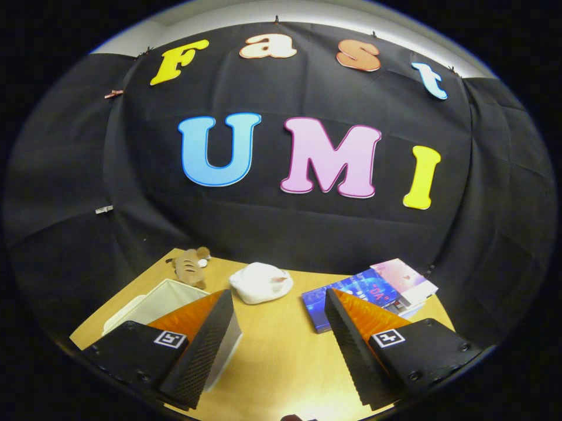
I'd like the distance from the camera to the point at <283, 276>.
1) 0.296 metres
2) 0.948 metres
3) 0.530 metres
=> 3)
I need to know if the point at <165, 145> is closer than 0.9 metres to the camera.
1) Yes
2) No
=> 1)
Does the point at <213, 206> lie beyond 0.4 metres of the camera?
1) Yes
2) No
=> 1)
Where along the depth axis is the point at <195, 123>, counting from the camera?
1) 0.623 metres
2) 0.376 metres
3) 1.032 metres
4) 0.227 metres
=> 1)
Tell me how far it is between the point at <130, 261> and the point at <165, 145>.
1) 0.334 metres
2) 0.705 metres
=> 2)
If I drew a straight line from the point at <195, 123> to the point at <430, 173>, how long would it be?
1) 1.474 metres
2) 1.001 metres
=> 2)
